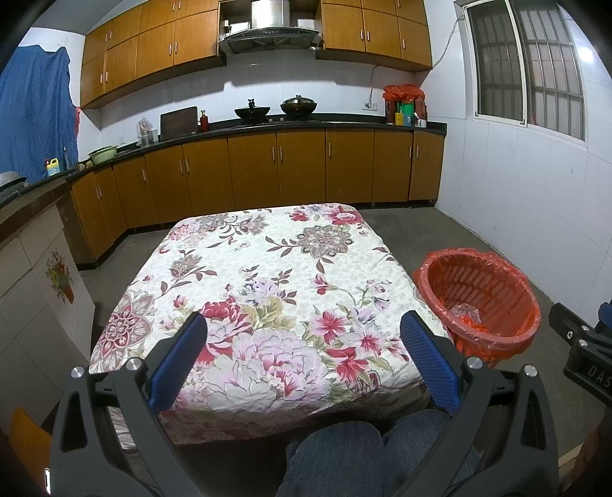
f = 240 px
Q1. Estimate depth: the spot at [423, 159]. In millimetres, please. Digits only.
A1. 1841

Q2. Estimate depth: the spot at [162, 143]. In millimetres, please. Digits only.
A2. 1502

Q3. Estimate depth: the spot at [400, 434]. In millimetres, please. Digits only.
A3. 210

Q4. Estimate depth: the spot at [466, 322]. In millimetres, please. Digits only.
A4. 435

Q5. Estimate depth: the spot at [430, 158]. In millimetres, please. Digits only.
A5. 1836

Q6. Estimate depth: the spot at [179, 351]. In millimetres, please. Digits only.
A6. 80

